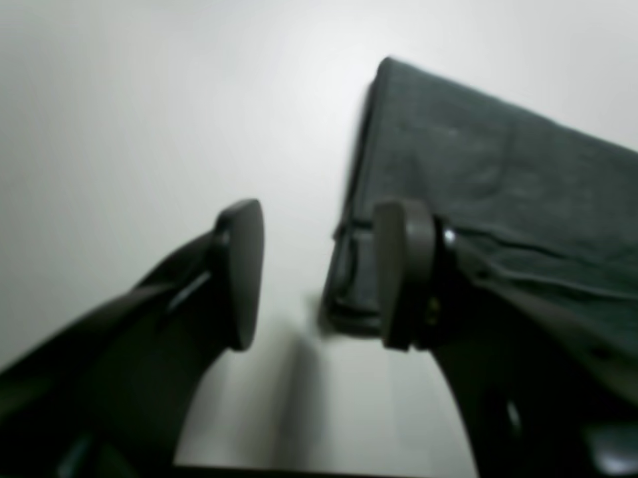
**Question:** Please determine how far apart pixel (492, 220) and pixel (20, 204) are. I need it in inches. Tell me briefly.
**Answer:** Approximately 9.1 in.

**Question:** What's the z-distance of pixel (208, 75) from the camera, in inches? Tell me briefly.
**Answer:** Somewhere near 7.3 in.

**Question:** Pixel (339, 242): more than 3 in from the lens or not? True or false?
**Answer:** True

**Question:** Tell me if pixel (127, 229) is nearer to the camera than 4 in. True or false?
**Answer:** False

**Question:** How far away does pixel (211, 145) sit from the point where this was shot, in inches? Tell me briefly.
**Answer:** 7.1 in from the camera.

